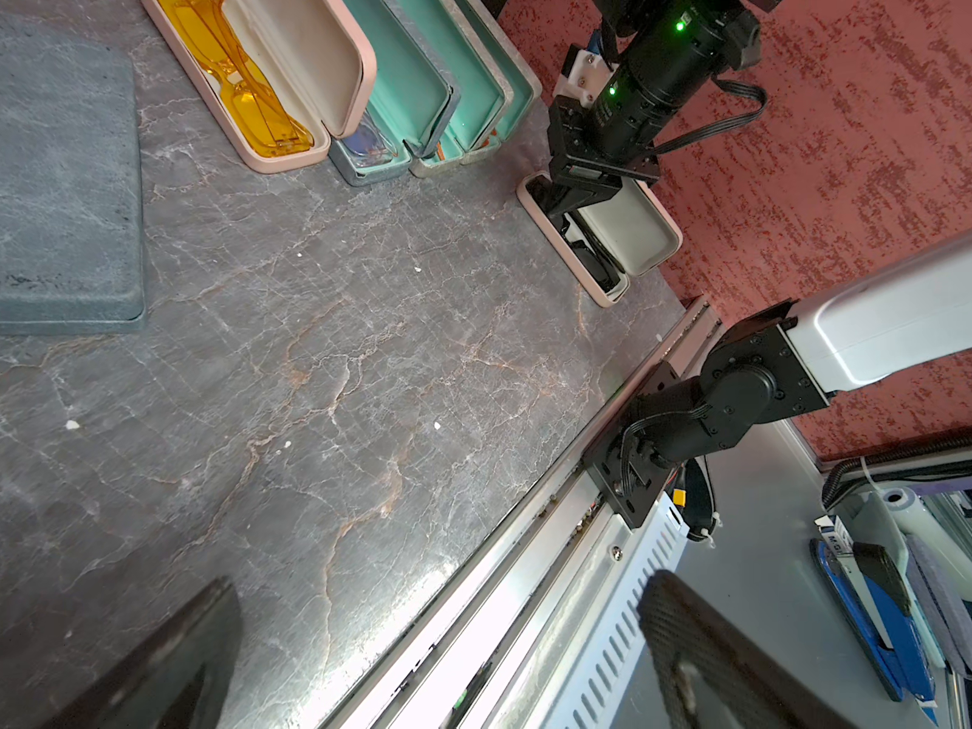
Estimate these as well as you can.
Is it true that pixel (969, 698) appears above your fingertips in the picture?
No.
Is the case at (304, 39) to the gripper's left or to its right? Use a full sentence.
Relative to the end effector, the case at (304, 39) falls on the left.
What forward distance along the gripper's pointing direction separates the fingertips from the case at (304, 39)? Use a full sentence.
The remaining forward travel before the fingers are even with the case at (304, 39) is 317 mm.
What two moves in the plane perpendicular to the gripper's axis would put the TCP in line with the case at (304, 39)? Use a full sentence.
In the gripper's own frame, pointing the fingers straight at the case at (304, 39) calls for a shift of 105 mm to the left and 152 mm up.
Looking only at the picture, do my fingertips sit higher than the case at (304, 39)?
No.
